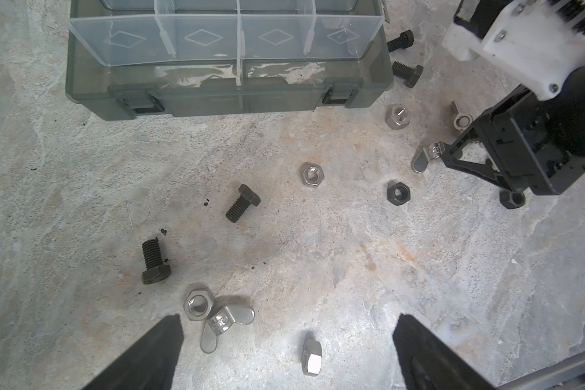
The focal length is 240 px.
(1) In the camera image, which way does the gripper travel when it goes straight from the black hex nut located at [397, 191] over to the black bolt located at [248, 199]: left or right?
Solution: left
(2) To bring the black screw located at [402, 42] toward the black bolt located at [248, 199], should the gripper drag it leftward in the image?
Solution: yes
(3) To keep a napkin apart from the black screw located at [402, 42], which side of the photo, right or left, should it be placed on?
Solution: left
